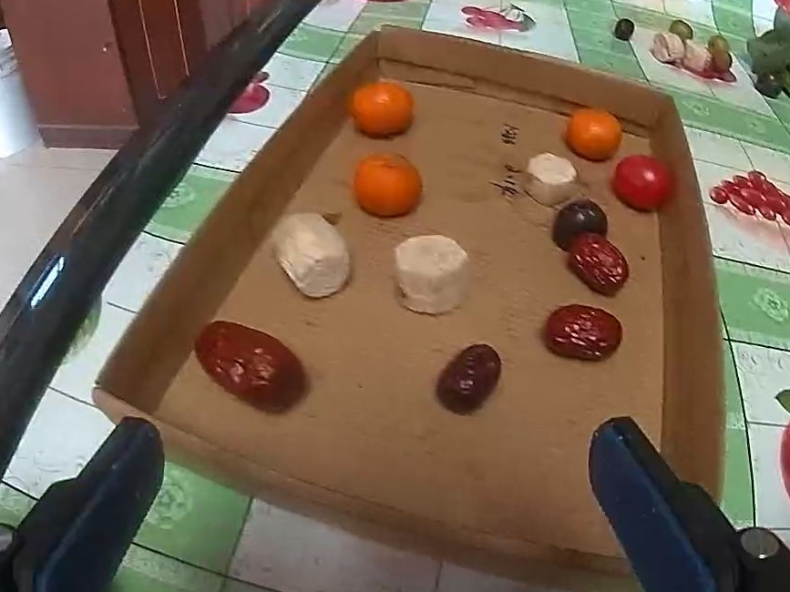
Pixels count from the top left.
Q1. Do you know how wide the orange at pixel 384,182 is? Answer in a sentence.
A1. I'd say 3.3 centimeters.

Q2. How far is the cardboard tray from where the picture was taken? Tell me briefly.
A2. Estimated at 18.1 centimeters.

